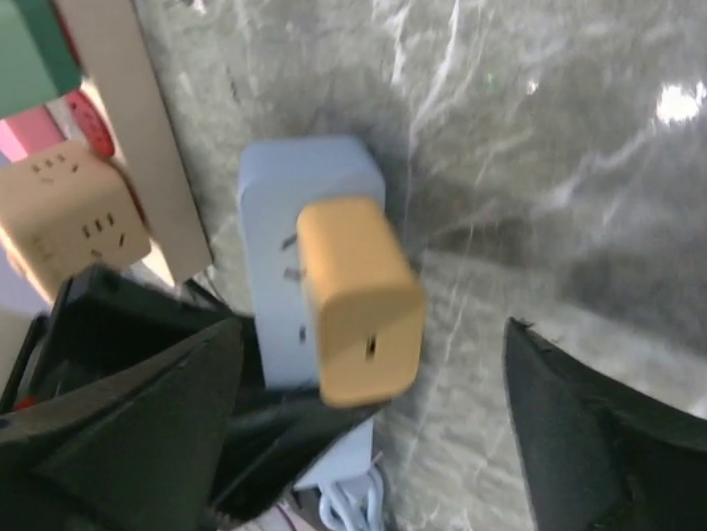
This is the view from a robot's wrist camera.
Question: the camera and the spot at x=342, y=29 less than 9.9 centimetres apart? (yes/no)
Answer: no

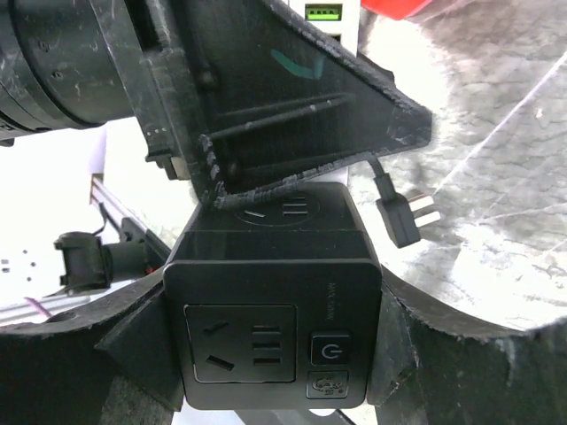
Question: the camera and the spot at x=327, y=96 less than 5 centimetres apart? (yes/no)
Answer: no

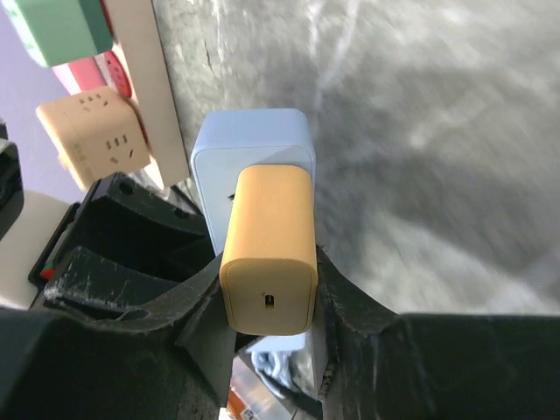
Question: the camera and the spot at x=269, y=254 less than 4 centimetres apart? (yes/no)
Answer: no

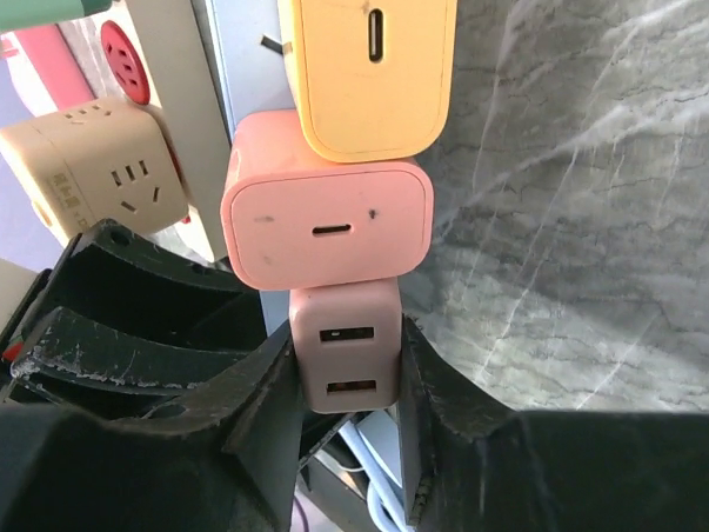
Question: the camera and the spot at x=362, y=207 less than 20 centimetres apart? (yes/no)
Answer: yes

